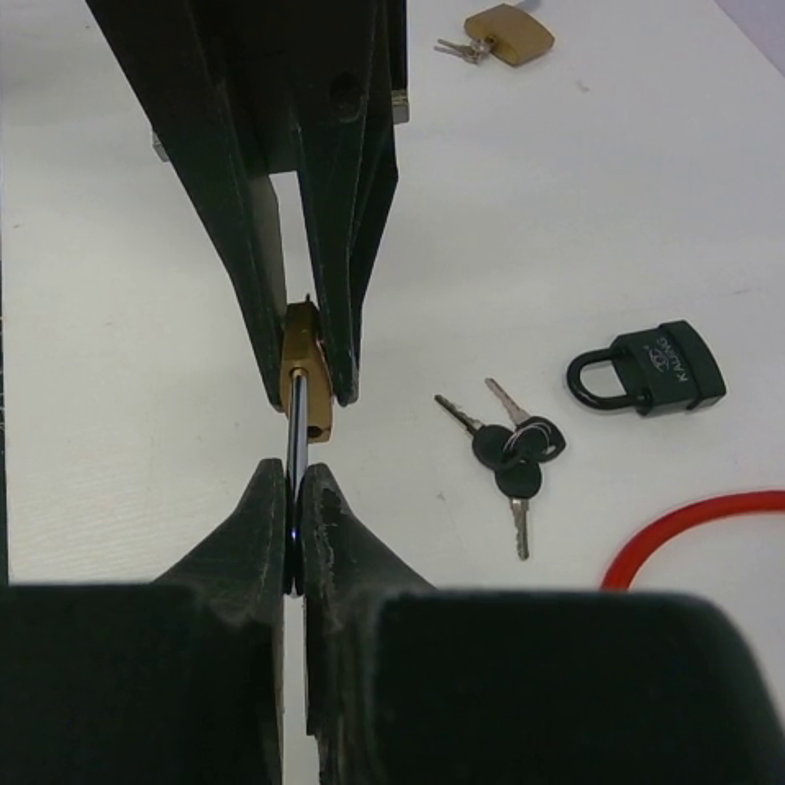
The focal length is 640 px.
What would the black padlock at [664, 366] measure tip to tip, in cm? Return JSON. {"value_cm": 8.6}
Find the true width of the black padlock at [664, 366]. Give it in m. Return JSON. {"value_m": 0.054}
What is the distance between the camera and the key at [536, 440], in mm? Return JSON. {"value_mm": 377}
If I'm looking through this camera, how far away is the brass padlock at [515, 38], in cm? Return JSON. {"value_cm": 56.9}
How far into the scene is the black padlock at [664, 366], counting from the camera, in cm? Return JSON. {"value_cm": 38.9}
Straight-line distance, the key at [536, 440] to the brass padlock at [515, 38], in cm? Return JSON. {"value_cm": 40.0}
